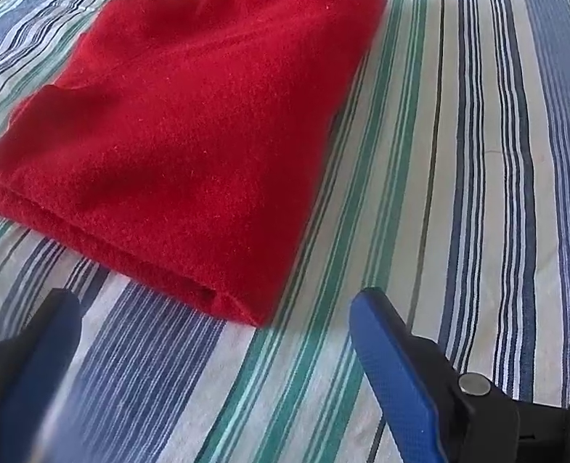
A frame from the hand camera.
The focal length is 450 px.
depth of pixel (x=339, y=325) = 7 inches.
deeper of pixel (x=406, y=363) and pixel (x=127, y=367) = Pixel (x=127, y=367).
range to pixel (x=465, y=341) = 7 inches.
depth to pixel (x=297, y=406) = 6 inches.
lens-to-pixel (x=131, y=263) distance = 7 inches.
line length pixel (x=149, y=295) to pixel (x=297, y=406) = 3 inches.
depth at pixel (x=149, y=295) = 8 inches.
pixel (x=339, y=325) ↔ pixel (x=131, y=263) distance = 4 inches.
